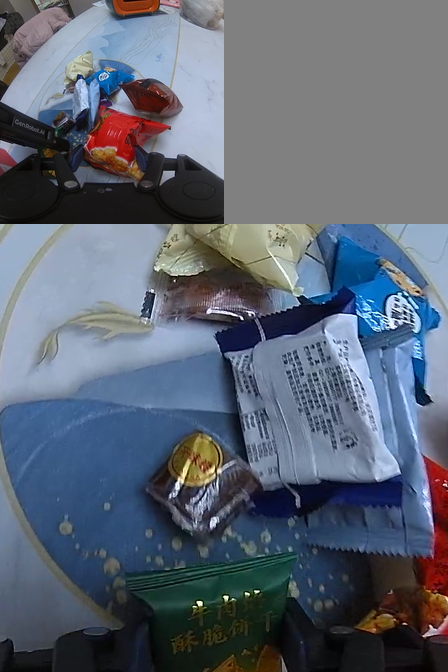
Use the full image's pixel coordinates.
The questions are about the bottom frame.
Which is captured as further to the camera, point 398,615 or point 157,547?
point 157,547

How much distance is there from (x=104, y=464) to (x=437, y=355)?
0.618 ft

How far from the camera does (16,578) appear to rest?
0.550ft

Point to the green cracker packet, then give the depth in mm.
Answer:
(223, 643), 125 mm

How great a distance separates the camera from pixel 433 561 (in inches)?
6.11

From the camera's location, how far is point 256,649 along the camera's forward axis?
5.06 inches

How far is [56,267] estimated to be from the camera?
0.615 ft

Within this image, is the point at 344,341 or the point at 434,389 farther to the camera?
the point at 434,389

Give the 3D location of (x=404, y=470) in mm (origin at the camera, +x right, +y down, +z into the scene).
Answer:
(65, 7, 159)

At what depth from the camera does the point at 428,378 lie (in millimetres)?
236

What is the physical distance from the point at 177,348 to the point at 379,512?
0.353ft

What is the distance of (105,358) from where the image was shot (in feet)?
0.620

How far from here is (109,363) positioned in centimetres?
18.9

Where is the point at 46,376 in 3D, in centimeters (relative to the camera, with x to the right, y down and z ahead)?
(-7.3, -3.1, 18.1)

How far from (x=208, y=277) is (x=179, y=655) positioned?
15.0 centimetres

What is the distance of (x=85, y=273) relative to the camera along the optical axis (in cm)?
19.1

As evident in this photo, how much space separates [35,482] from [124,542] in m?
0.044

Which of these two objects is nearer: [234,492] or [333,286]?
[234,492]
